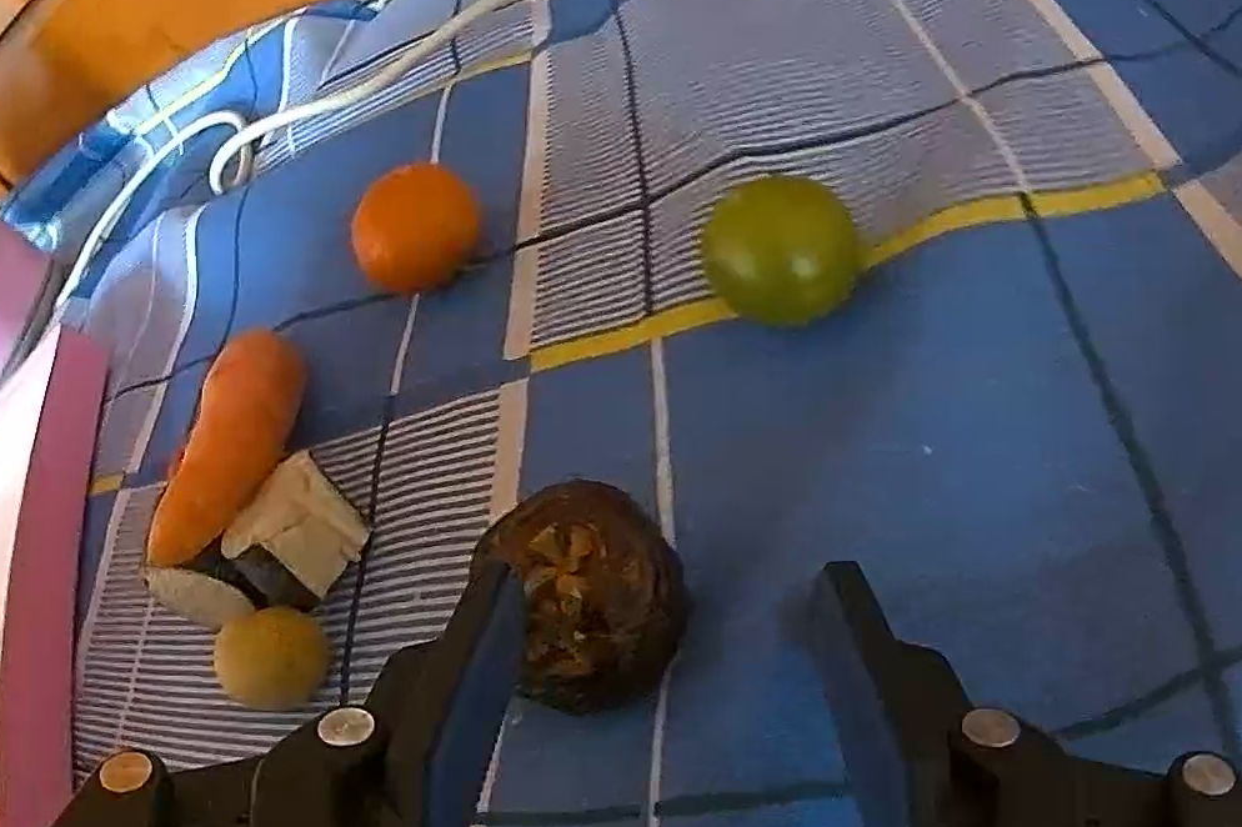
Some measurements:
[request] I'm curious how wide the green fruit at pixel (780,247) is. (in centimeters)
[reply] 3.3 cm
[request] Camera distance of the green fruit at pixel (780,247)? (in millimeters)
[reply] 151 mm
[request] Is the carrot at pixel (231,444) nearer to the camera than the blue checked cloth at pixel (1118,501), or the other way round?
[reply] The blue checked cloth
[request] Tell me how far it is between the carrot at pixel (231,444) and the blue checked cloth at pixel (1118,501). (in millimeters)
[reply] 189 mm
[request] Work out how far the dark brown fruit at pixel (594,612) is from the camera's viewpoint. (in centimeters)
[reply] 12.3 cm
